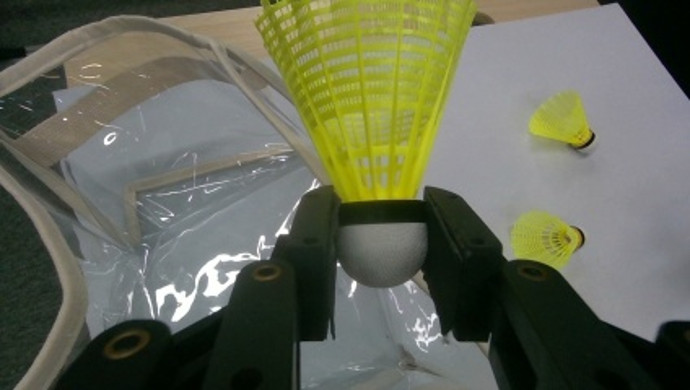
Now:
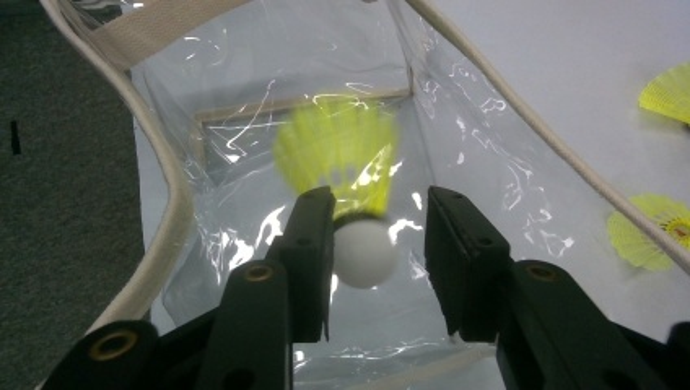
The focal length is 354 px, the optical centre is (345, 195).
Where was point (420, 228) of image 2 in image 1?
hidden
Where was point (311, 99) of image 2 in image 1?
[235, 160]
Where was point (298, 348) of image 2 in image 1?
hidden
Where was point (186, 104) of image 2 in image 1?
[119, 177]
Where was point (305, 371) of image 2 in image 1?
out of view
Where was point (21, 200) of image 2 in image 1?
out of view
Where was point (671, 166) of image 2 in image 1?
[560, 181]
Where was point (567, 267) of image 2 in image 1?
hidden
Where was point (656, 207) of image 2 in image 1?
[542, 221]
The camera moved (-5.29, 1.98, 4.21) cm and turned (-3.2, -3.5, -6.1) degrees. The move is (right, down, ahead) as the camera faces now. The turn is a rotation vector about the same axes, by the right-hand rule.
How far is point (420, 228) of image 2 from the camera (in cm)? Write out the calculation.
In image 1: hidden, so can't triangulate
Estimated depth ~ 30.6 cm
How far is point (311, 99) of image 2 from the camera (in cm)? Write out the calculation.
In image 1: (235, 160)
Lens distortion: small
With the camera's turn undone = (235, 160) rotated by (3.2, 3.5, 6.1) degrees = (263, 130)
Disparity in x = 263 - 311 = -48 px
Pixels from centre = 263 - 345 = -82 px
Depth = (focal length * move right - pixels from centre * move ahead) / disparity = (354 * (-5.29) - (-82) * 4.21) / (-48) = (-1872.66 - (-345.22)) / (-48) = -1527.44 / (-48) = 31.8 cm
